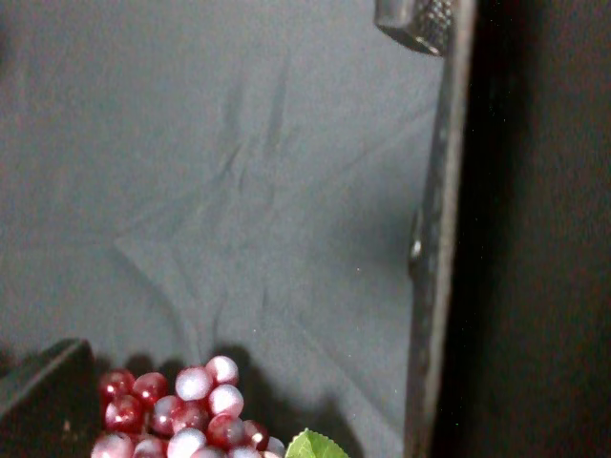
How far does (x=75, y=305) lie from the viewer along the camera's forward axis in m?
0.347

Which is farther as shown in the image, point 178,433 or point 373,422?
point 373,422

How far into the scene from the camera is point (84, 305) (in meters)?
0.346

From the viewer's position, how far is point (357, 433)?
1.019 feet

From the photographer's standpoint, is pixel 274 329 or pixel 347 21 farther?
pixel 347 21

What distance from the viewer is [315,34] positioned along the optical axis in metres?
0.381

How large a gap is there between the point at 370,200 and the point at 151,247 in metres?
0.135

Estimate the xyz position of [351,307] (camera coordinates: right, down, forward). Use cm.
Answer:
(2.7, 4.6, 33.0)

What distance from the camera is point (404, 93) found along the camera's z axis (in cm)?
36.2

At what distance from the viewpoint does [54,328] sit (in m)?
0.344

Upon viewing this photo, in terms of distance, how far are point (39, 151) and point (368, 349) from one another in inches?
9.65

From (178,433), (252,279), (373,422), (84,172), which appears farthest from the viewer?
(84,172)

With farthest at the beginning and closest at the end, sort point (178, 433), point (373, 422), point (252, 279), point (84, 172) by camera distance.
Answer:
1. point (84, 172)
2. point (252, 279)
3. point (373, 422)
4. point (178, 433)

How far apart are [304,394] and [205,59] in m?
0.223

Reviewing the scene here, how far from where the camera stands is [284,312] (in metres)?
0.333

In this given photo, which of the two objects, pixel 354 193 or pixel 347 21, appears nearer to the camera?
pixel 354 193

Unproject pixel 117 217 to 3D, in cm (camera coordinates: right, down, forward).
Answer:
(-11.6, -0.6, 36.1)

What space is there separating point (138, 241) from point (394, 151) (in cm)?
16.5

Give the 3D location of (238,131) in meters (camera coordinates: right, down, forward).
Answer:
(-0.042, -0.060, 0.368)

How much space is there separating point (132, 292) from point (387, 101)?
193mm

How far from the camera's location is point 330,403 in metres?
0.316

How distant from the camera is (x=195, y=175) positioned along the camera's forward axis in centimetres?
36.3

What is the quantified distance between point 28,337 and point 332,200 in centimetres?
19.6
